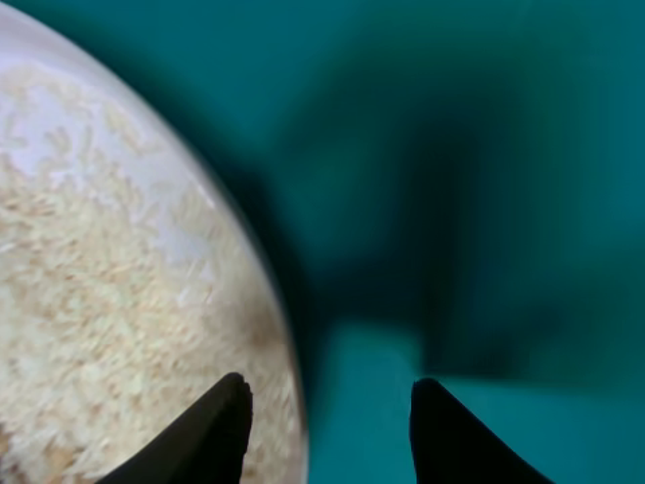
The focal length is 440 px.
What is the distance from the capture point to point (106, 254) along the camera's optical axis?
0.365ft

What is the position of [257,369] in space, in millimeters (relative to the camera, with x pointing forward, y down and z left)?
(110, 32, 16)

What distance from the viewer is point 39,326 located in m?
0.118

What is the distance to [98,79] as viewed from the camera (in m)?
0.103

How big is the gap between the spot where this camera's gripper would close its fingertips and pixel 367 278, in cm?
2.8

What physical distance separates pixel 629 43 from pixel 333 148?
58 mm

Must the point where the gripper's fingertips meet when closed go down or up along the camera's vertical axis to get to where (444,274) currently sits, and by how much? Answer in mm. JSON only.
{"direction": "up", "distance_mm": 27}

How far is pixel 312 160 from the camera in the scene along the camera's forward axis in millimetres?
97

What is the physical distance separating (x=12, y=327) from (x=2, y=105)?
0.192 ft

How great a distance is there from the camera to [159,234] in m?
0.106

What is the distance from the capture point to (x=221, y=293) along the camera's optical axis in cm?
10.7

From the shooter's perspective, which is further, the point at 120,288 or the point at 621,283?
the point at 120,288

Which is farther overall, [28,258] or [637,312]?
[28,258]

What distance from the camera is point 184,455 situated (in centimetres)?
6.1

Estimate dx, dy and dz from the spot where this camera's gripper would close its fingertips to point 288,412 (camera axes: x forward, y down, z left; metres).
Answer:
(0.013, 0.008, 0.010)

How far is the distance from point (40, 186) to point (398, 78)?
0.092m

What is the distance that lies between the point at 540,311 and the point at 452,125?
0.145 feet

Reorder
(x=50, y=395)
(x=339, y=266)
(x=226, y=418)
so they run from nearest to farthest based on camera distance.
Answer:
(x=226, y=418)
(x=339, y=266)
(x=50, y=395)

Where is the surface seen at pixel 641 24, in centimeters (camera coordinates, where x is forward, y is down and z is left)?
(7.5, -3.9, -5.7)

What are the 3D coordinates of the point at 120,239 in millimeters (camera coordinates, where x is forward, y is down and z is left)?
(110, -1, 50)

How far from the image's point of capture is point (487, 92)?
3.33 inches

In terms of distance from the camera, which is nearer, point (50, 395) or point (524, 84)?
point (524, 84)

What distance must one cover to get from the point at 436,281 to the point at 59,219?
95 millimetres

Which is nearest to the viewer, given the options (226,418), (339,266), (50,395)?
(226,418)

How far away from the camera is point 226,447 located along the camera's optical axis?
78 mm

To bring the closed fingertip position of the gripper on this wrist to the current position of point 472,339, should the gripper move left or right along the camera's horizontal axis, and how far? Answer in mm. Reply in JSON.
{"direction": "right", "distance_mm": 33}

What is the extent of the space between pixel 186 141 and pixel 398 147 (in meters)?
0.050
